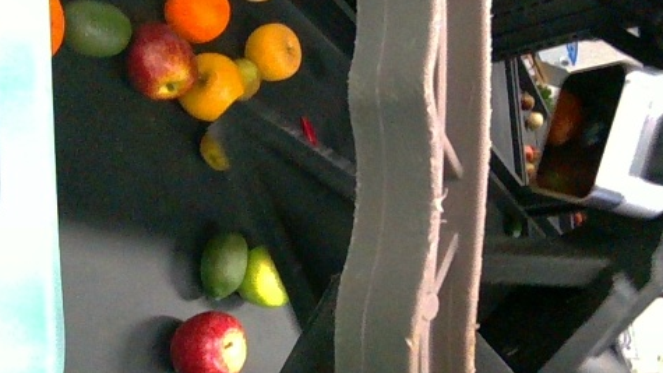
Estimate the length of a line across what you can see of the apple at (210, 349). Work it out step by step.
Real size ≈ 8.0 cm
Edges: (170, 349), (246, 349)
Size in pixels = 246 − 170 = 76 px
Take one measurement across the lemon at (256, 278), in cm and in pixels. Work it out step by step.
Real size ≈ 6.7 cm
Edges: (248, 258), (268, 307)
Size in pixels = √((268 − 248)² + (307 − 258)²) = 53 px
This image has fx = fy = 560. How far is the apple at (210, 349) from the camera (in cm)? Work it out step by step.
Distance = focal length × real size ÷ size in pixels = 560 × 8.0 ÷ 76 = 58.9 cm
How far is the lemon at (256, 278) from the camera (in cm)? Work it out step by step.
Distance = focal length × real size ÷ size in pixels = 560 × 6.7 ÷ 53 = 70.8 cm
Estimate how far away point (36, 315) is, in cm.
21.7
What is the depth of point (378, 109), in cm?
6.5
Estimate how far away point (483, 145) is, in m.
0.069
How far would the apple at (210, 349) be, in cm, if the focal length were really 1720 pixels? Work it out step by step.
Distance = focal length × real size ÷ size in pixels = 1720 × 8.0 ÷ 76 = 181.1 cm
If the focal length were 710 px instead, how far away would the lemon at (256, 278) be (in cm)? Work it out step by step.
Distance = focal length × real size ÷ size in pixels = 710 × 6.7 ÷ 53 = 89.8 cm
